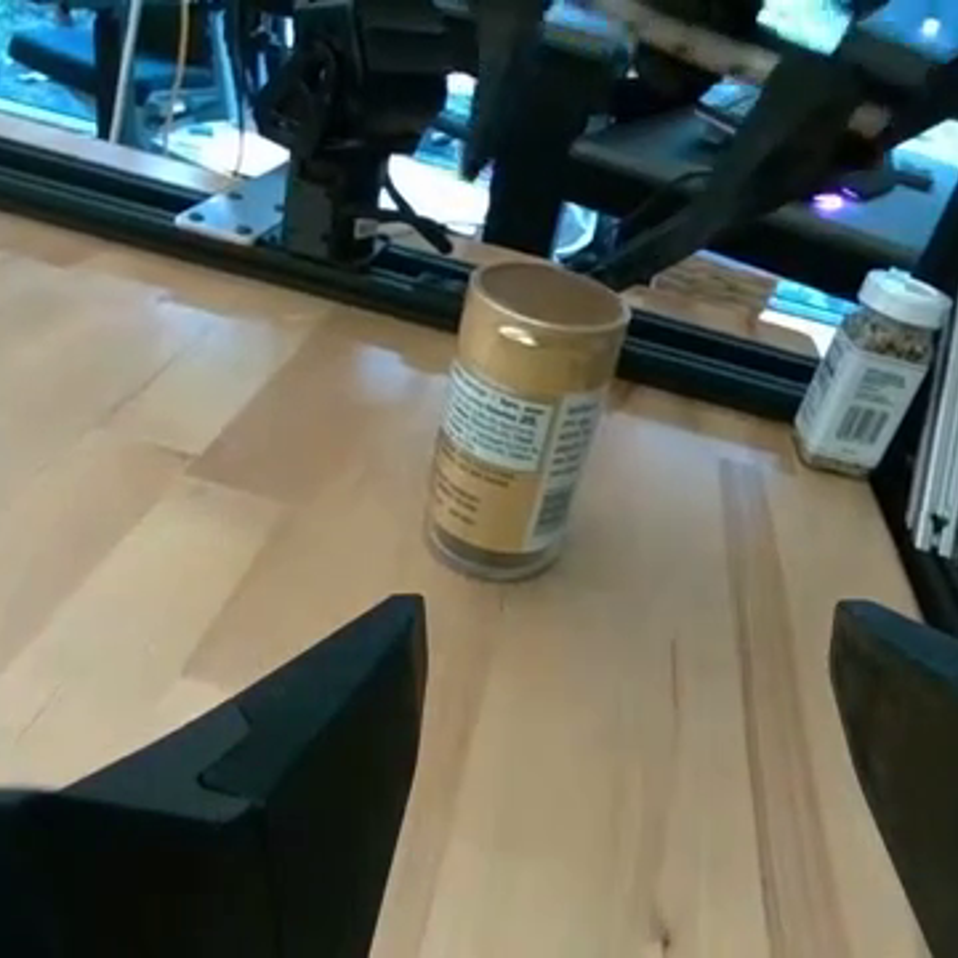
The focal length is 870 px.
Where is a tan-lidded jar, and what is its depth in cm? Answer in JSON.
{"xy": [522, 421], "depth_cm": 29.6}
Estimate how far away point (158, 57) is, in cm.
214.4
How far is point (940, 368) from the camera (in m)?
0.466
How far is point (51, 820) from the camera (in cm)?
3.9
